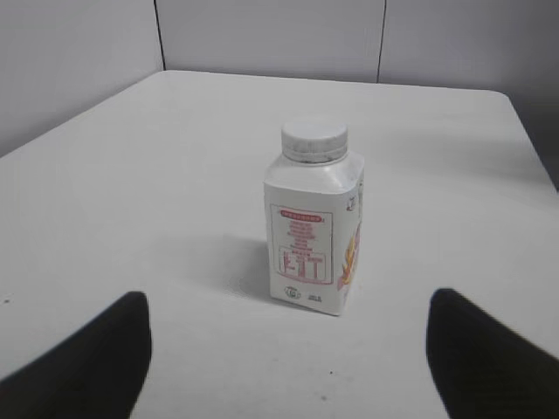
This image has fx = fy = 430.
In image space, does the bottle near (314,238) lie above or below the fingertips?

above

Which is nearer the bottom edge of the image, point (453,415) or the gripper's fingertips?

point (453,415)

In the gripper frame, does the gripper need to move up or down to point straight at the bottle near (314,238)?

down

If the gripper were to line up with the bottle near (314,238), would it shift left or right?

right

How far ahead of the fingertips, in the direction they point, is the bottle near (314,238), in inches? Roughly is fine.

6

